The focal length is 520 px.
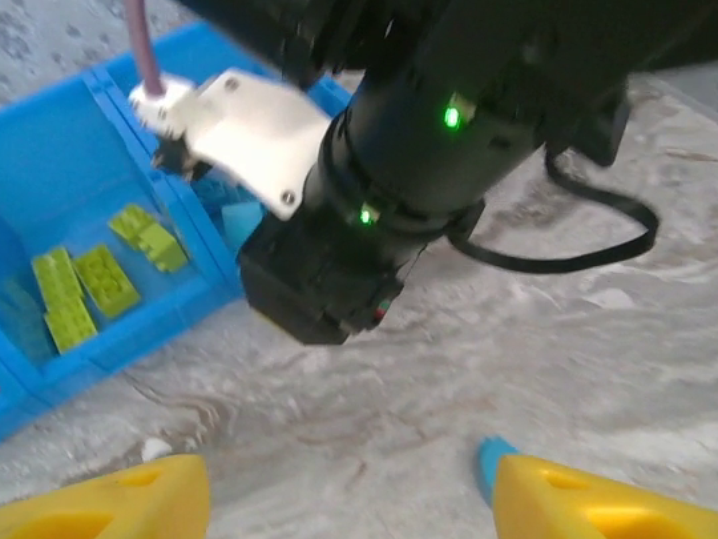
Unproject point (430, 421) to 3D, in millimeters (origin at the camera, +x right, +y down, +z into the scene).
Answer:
(50, 106, 364)

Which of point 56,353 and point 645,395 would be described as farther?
point 56,353

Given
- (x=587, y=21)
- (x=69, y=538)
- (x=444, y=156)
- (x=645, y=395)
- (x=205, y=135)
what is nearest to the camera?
(x=69, y=538)

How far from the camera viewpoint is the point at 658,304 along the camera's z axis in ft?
1.323

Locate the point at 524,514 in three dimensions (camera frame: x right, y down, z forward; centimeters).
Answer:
(2.5, 3.7, 7.8)

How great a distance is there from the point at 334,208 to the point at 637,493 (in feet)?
0.460

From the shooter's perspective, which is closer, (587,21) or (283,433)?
(587,21)

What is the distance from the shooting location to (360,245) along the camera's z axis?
19.9cm

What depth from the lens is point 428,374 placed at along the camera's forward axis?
0.384m

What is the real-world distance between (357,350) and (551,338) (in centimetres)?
14.6

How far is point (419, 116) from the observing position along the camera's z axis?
143mm

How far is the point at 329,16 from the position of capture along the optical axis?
0.449 feet

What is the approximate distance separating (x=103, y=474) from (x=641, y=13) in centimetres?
41.2

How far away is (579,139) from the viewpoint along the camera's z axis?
143 mm

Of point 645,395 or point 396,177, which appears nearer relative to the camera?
point 396,177

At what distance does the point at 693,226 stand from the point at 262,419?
0.385 meters

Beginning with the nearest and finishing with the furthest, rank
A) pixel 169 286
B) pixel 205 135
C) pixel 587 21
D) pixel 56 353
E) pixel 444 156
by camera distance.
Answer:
pixel 587 21 < pixel 444 156 < pixel 205 135 < pixel 56 353 < pixel 169 286

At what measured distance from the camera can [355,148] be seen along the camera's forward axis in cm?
17.1

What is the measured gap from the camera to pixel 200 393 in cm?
39.0

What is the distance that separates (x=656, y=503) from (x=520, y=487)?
18 millimetres

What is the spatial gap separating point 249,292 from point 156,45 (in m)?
0.332

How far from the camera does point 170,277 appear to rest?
0.449 metres

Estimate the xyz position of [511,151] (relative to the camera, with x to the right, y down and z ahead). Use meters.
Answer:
(0.042, -0.032, 0.145)
